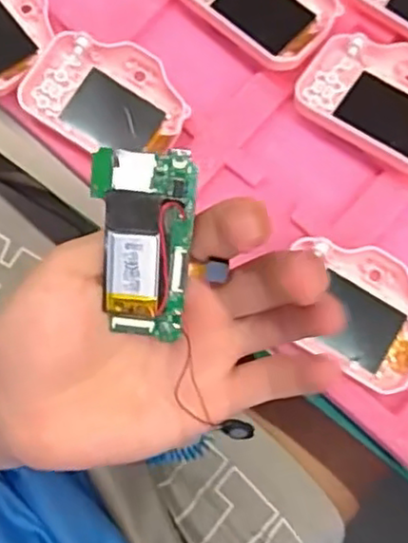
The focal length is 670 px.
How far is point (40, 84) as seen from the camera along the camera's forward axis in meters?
0.357

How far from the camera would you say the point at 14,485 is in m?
0.419

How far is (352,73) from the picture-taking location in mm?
364

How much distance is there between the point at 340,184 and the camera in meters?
0.359

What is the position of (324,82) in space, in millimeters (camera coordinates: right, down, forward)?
(64, -101, 361)

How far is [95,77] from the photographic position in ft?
1.194

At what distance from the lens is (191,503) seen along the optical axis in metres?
0.464

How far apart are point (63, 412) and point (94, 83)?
0.619 feet

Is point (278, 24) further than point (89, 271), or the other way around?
point (278, 24)

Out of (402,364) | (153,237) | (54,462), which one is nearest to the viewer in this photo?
(153,237)

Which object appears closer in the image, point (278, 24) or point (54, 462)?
point (54, 462)

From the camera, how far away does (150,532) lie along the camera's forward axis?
1.449 feet

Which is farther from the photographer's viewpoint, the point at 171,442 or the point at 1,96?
the point at 1,96

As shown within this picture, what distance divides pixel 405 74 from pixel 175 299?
197mm

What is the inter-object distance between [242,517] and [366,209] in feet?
0.783

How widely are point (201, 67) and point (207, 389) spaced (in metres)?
0.187

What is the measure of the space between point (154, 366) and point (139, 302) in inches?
1.42

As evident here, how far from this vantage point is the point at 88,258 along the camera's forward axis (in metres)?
0.257

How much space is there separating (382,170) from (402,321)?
0.081 meters

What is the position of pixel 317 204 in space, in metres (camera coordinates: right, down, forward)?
(0.060, -0.035, 0.357)

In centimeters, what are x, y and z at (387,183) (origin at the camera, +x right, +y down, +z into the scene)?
(9.7, -4.6, 35.9)

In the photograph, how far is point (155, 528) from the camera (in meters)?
0.443

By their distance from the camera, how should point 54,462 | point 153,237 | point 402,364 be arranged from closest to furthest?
point 153,237 < point 54,462 < point 402,364
